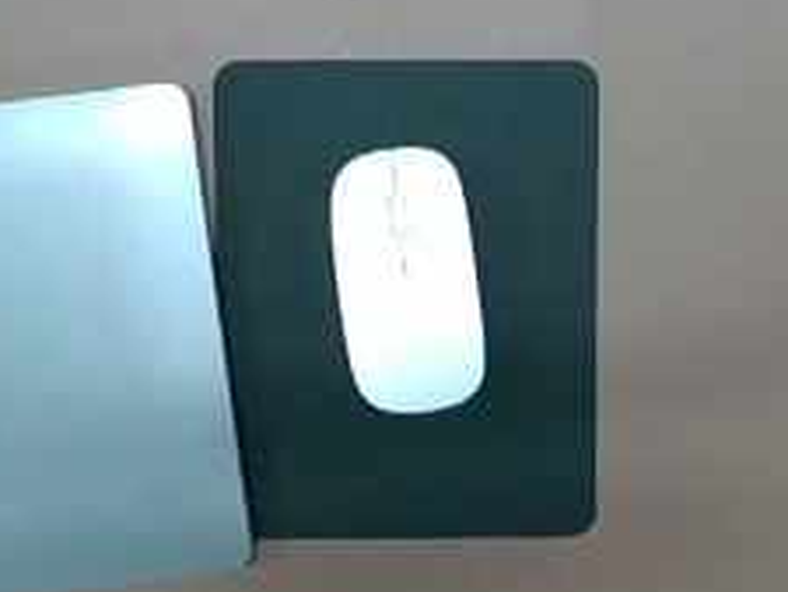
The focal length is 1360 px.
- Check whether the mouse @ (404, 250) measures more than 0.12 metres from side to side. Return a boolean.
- false
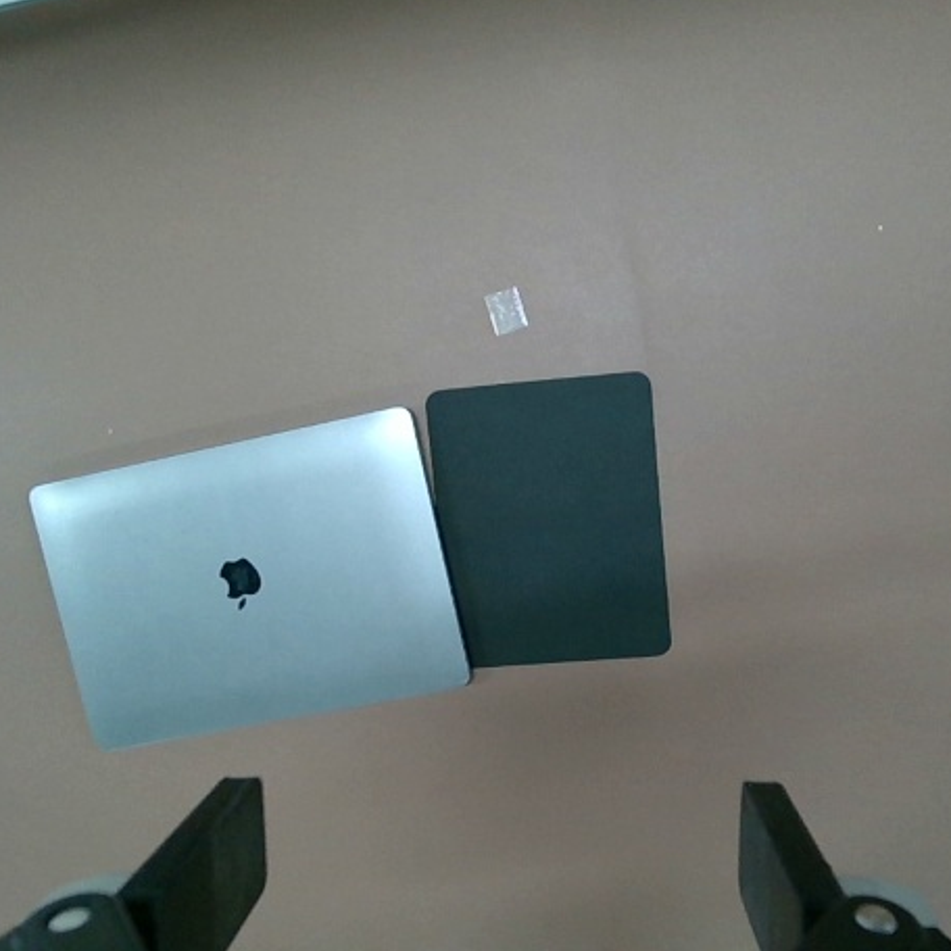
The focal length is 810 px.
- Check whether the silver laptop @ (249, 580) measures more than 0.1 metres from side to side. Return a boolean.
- true
